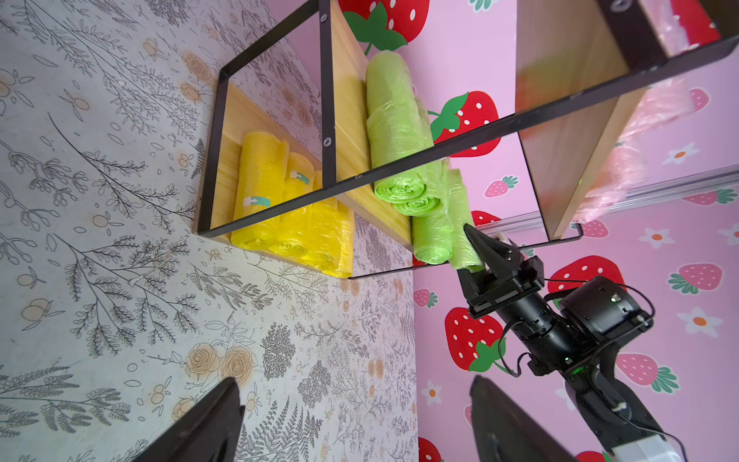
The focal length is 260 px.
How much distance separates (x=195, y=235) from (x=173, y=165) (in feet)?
0.224

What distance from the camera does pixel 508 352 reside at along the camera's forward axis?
0.702m

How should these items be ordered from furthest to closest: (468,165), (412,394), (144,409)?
(468,165) > (412,394) > (144,409)

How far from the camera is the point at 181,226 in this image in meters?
0.254

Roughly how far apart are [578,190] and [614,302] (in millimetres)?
168

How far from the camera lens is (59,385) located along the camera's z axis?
0.168 metres

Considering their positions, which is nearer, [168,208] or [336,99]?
[336,99]

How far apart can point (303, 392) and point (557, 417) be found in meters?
0.615

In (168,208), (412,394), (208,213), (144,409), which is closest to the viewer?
(144,409)

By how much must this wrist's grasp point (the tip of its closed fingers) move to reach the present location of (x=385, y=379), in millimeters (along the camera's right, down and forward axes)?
(53, 229, 458)

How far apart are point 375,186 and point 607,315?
30.6 centimetres

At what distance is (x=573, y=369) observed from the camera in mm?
308

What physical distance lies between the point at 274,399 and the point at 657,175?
101.6 centimetres

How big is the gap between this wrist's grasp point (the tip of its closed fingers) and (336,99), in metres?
0.197

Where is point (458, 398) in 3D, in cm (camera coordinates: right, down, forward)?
(26.8, 40.6, 70.4)

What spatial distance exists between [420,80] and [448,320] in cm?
63.6

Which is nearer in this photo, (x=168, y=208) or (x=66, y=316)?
(x=66, y=316)

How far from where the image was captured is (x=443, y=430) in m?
0.686

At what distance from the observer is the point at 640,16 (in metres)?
0.117

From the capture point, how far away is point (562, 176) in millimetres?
249

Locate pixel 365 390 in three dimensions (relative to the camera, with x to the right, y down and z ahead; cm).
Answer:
(0.9, 26.0, 47.8)

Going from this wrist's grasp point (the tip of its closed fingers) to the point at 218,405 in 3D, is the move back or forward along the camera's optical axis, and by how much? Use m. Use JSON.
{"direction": "back", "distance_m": 0.021}

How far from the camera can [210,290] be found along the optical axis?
26.5 cm

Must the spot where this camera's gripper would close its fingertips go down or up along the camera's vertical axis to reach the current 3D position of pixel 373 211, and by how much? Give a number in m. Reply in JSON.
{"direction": "up", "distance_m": 0.074}

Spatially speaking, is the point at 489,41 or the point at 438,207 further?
the point at 489,41

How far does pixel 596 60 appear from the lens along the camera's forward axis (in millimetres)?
141

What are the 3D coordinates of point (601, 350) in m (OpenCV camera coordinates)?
(0.278, 0.120, 0.297)
